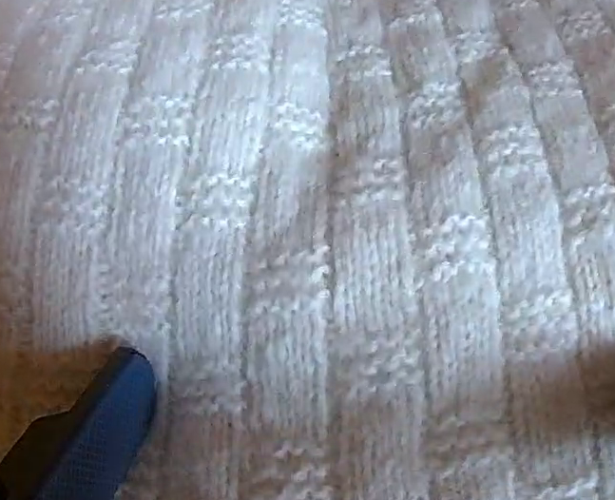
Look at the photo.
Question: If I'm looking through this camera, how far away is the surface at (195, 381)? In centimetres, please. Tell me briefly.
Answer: Somewhere near 10.6 centimetres.

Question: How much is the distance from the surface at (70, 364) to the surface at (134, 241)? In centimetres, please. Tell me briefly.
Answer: Roughly 2.8 centimetres in a straight line.

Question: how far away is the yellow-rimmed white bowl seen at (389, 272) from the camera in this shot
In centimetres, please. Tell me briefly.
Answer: I can't tell, because I don't see any yellow-rimmed white bowl.

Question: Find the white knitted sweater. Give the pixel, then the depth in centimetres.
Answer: (302, 227), 11.7 centimetres

